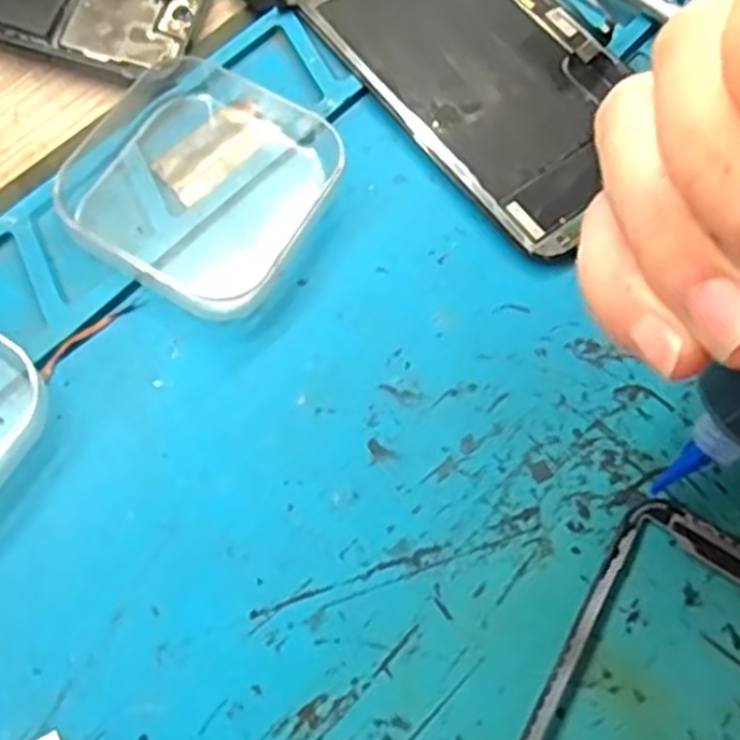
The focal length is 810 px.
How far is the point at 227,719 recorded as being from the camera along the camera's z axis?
0.587 feet

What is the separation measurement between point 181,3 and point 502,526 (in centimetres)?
17.7

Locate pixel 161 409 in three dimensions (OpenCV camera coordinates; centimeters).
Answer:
(-5.1, 1.0, 19.9)

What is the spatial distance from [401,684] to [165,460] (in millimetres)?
72

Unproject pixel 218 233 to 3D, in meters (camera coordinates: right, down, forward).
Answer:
(-0.040, -0.036, 0.210)

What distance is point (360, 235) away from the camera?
0.728 ft

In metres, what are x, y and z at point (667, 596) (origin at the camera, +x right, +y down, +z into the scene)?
(0.066, 0.050, 0.199)

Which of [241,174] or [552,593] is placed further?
[241,174]

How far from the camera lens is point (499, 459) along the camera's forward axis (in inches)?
8.09

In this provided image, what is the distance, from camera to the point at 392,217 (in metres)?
0.225

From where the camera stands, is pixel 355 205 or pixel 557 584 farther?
pixel 355 205

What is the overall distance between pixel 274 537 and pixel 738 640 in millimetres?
104

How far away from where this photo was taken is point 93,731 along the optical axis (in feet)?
0.575

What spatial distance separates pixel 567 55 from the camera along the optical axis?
0.243 metres

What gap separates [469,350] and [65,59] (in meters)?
0.145

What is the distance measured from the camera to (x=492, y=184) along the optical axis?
0.225m

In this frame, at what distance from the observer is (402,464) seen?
20.2 centimetres

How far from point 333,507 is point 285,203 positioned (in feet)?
0.259

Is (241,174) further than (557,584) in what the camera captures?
Yes

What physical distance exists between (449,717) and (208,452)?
3.05 inches

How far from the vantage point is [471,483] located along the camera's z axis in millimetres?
203
